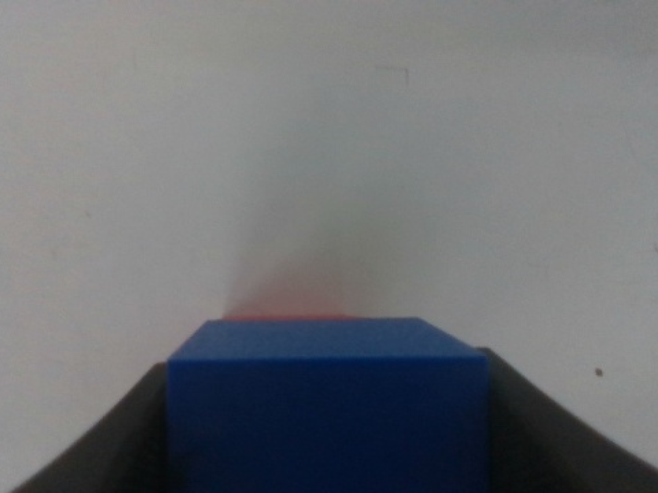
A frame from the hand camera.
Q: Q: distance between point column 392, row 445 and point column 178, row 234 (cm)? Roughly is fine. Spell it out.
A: Sixteen centimetres
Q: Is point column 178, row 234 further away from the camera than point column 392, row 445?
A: Yep
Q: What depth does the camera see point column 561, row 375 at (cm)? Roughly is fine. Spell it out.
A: Twenty-six centimetres
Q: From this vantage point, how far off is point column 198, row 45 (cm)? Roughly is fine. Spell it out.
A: Twenty-six centimetres
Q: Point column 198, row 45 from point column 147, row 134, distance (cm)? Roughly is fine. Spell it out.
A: Four centimetres
